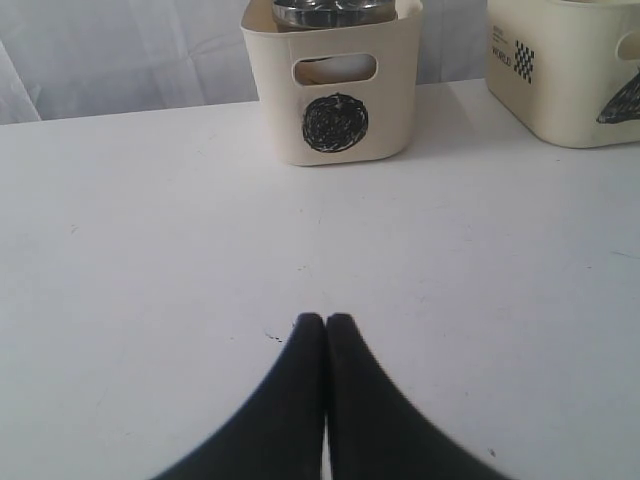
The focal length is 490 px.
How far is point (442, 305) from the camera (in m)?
0.343
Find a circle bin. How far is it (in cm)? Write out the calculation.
Location: (330, 119)
Endpoints: (256, 83), (414, 83)
Size in pixels = 414 - 256 = 158 px
True size ≈ 15.3 cm
Distance from the camera = focal length · true size / size in pixels = 490 · 15.3 / 158 = 47.4 cm
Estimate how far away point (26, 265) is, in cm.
43.2
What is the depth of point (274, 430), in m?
0.070
